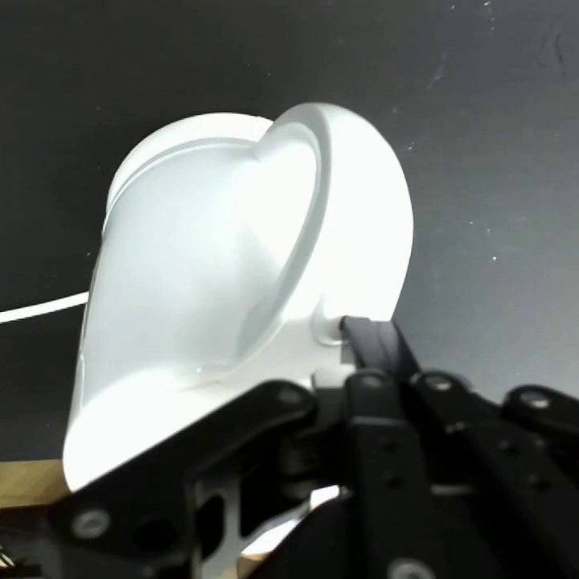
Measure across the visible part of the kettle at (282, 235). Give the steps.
Physical size ≈ 13.2 cm
Endpoints: (84, 324), (405, 181)
Size in pixels = √((405 − 84)² + (324 − 181)²) = 351 px
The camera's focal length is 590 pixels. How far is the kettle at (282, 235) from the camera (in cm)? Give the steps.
Depth = focal length × physical size ÷ size in pixels = 590 × 13.2 ÷ 351 = 22.2 cm
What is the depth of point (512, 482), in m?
0.090
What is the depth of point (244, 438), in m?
0.106
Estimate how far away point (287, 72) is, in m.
0.301
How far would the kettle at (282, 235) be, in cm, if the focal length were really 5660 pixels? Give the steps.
Depth = focal length × physical size ÷ size in pixels = 5660 × 13.2 ÷ 351 = 212.9 cm
